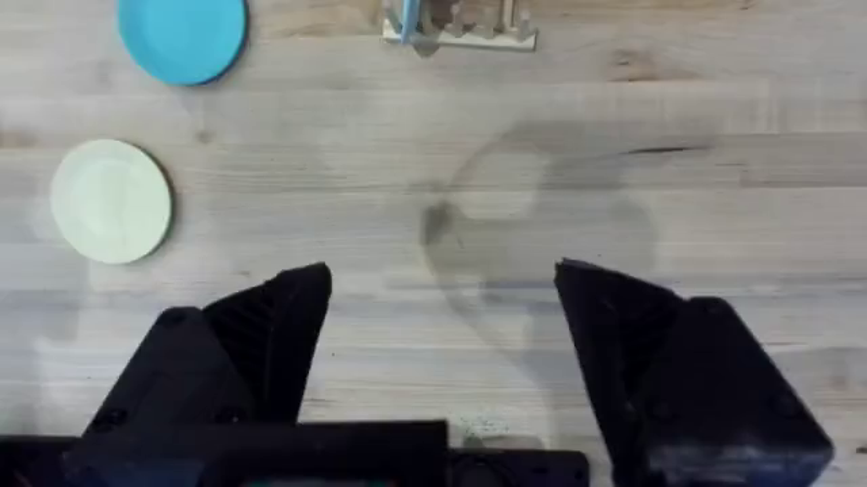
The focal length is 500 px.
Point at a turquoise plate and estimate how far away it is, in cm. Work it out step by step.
Position in the image: (184, 34)
Endpoints: (125, 42), (244, 42)
Size in the image = 244 - 125 = 119 px
Physical size ≈ 10.9 cm
Depth = focal length × physical size / size in the image = 500 × 10.9 / 119 = 45.8 cm
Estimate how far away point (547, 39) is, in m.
0.420
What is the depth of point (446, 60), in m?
0.428
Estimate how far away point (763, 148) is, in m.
0.418
